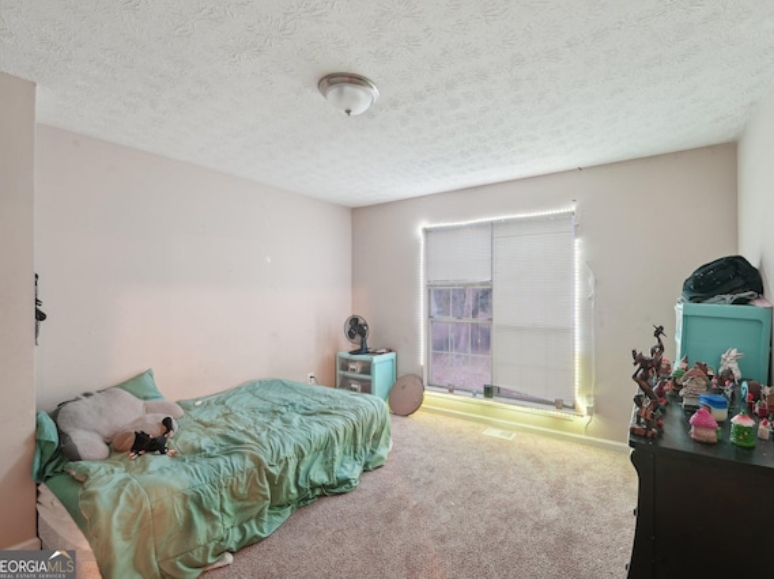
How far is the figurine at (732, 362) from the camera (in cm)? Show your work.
Edges: (735, 347), (735, 382)
Physical span ~ 16.5 cm
Span in pixels = 382 - 347 = 35 px
Focal length ~ 350 px
Depth = focal length * physical span / span in pixels = 350 * 16.5 / 35 = 165.0 cm
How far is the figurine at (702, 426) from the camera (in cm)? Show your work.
Edges: (703, 405), (703, 443)
Physical span ~ 12.8 cm
Span in pixels = 443 - 405 = 38 px
Depth = focal length * physical span / span in pixels = 350 * 12.8 / 38 = 117.9 cm
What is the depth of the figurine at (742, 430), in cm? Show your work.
Edges: (742, 411), (742, 447)
Physical span ~ 11.7 cm
Span in pixels = 447 - 411 = 36 px
Depth = focal length * physical span / span in pixels = 350 * 11.7 / 36 = 113.7 cm
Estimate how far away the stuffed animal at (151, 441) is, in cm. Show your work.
Edges: (129, 452), (175, 452)
Physical span ~ 27.3 cm
Span in pixels = 175 - 129 = 46 px
Depth = focal length * physical span / span in pixels = 350 * 27.3 / 46 = 207.7 cm
